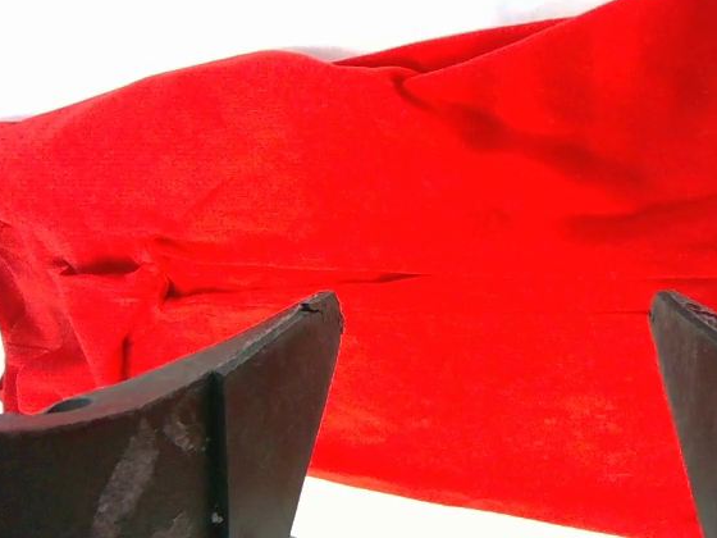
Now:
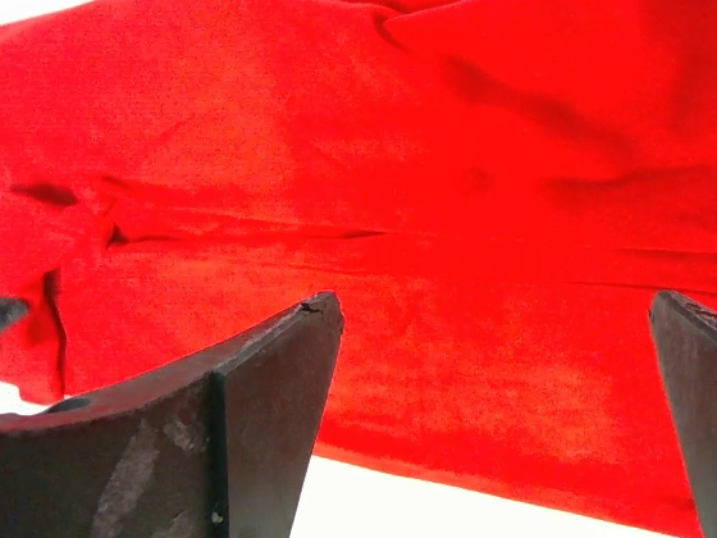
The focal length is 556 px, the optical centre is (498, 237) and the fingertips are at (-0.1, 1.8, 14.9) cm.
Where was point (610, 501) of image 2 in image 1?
[654, 523]
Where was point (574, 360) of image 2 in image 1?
[608, 386]
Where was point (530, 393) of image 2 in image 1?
[568, 420]
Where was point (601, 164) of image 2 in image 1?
[614, 200]
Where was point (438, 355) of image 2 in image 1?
[477, 387]
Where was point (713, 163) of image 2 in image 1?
out of view
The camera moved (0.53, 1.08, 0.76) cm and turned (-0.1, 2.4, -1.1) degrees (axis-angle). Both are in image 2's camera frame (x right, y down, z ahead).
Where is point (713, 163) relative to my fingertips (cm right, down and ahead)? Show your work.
In image 1: out of view, so can't triangulate
Depth: about 17.6 cm
Right of the camera = (x - centre x) * depth / focal length = (713 - 498) * 17.6 / 556 = 6.8 cm
Down from the camera = (y - centre y) * depth / focal length = (163 - 237) * 17.6 / 556 = -2.3 cm
From the fingertips = (right, down, depth) - fingertips = (6.8, -2.3, 17.6) - (-0.1, 1.8, 14.9) = (6.9, -4.1, 2.7) cm
If I closed now, would that point be between the fingertips? no
